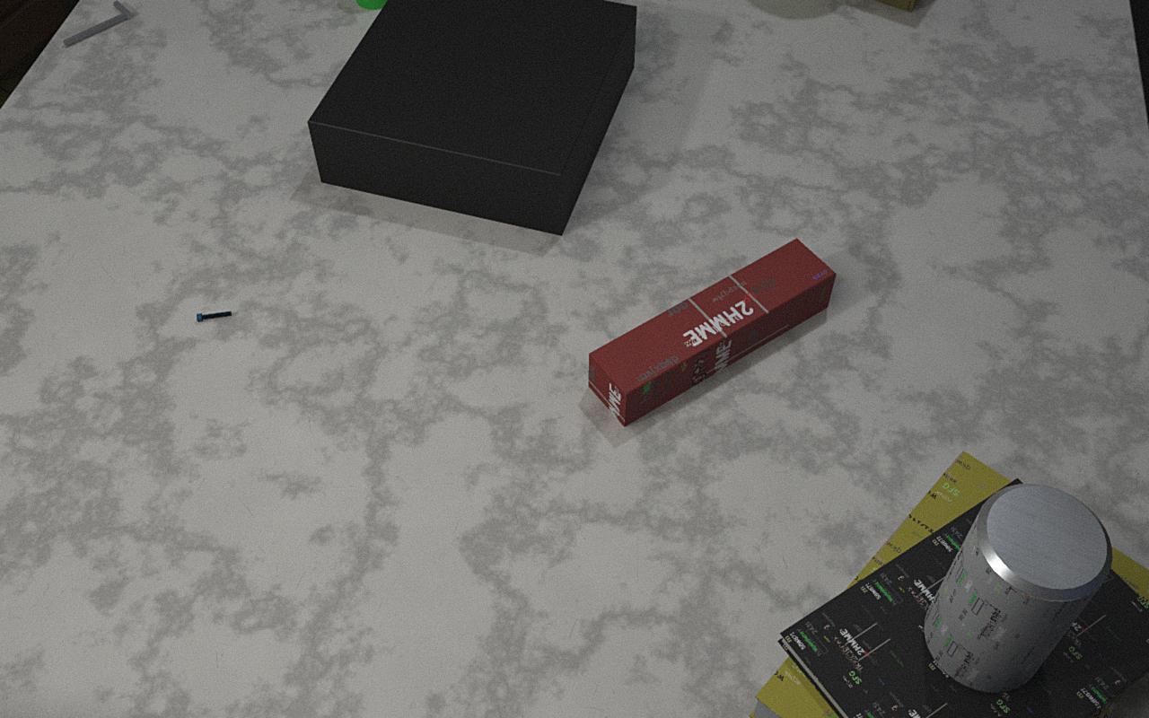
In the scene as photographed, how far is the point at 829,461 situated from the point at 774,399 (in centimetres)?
6.1

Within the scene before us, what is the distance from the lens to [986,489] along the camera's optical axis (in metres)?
0.765

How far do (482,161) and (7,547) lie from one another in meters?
0.423

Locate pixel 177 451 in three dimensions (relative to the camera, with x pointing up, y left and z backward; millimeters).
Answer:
(-64, 272, -818)

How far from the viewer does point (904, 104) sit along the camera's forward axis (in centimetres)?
103.8

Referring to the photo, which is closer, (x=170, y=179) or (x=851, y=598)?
(x=851, y=598)

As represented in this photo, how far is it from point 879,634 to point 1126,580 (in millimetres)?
164

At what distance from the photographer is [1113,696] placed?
67.0 cm

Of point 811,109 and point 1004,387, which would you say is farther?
point 811,109

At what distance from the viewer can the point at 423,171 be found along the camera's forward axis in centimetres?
93.2

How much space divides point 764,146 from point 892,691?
0.496 metres

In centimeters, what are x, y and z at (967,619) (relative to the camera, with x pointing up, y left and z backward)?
(-13.7, -20.6, -62.7)

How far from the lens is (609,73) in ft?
3.191

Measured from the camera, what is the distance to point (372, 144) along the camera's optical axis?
92.4 centimetres

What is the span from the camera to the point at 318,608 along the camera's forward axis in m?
0.747

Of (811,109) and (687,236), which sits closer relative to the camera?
(687,236)

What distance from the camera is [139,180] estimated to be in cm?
98.1

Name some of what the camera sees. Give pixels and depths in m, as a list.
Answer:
- box (709, 331): 0.832 m
